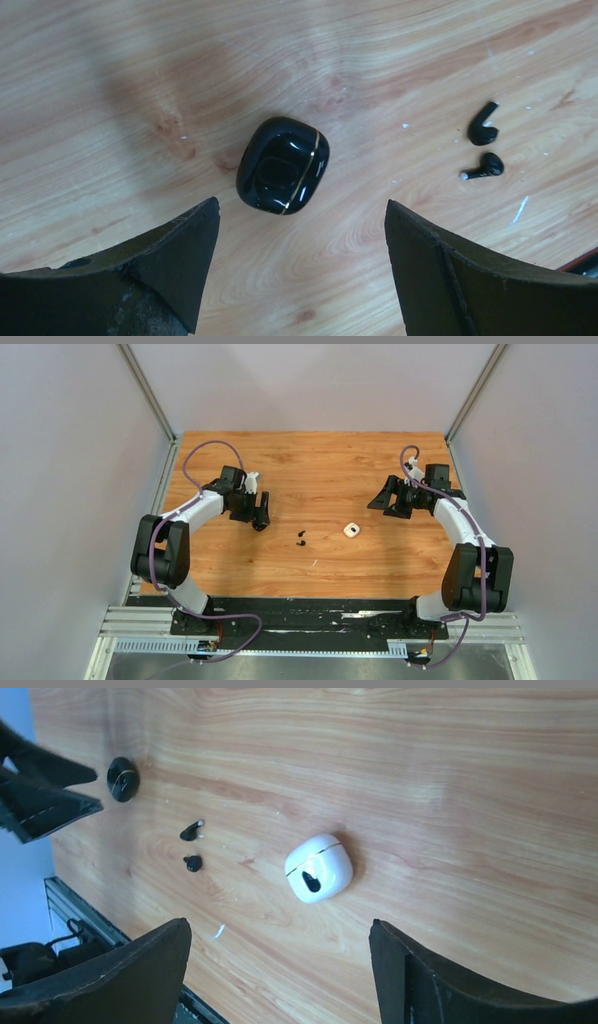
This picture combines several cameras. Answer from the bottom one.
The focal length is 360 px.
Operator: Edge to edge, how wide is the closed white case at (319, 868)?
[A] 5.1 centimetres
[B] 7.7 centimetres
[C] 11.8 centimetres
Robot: A
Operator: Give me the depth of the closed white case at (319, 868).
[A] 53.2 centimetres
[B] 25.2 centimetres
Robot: B
